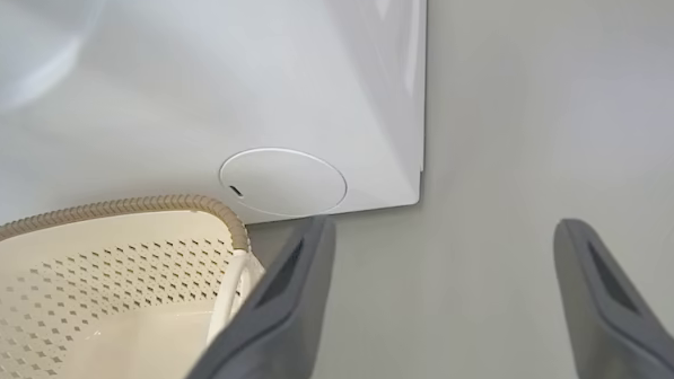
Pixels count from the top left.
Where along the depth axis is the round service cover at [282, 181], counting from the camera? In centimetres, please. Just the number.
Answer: 49.1
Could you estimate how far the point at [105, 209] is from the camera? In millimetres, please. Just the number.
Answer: 470
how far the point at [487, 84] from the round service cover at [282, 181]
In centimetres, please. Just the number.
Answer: 24.4
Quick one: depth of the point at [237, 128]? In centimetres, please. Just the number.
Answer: 43.3
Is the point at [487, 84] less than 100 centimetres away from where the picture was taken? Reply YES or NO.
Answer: YES
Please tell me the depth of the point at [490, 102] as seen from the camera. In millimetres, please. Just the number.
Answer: 559
